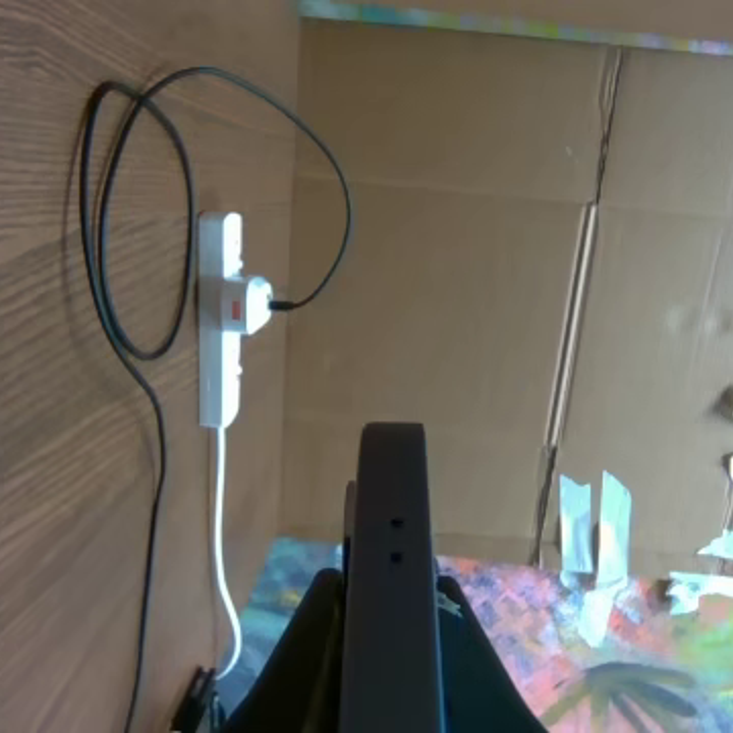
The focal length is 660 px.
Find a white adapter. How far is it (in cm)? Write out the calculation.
Position in the image: (235, 296)
Edge pixels: (235, 214), (235, 416)
Span in pixels = 416 - 214 = 202 px
Actual span ≈ 19.9 cm
Distance = focal length * actual span / span in pixels = 660 * 19.9 / 202 = 65.0 cm
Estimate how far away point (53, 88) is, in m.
0.348
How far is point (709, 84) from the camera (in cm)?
89.0
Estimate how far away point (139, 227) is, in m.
0.468
